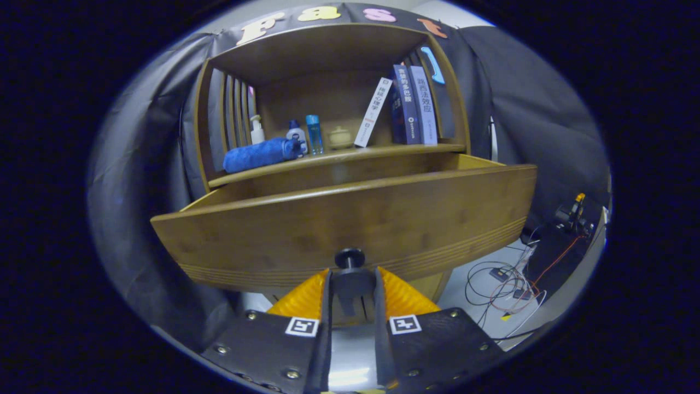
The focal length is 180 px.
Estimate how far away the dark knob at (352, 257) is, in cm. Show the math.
Real size ≈ 2.7 cm
Endpoints: (334, 259), (364, 257)
Apparent size = √((364 - 334)² + (259 - 257)²) = 30 px
Distance from the camera = focal length · real size / apparent size = 180 · 2.7 / 30 = 16.2 cm
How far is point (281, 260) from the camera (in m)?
0.15
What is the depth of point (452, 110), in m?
0.29
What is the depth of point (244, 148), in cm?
31.8
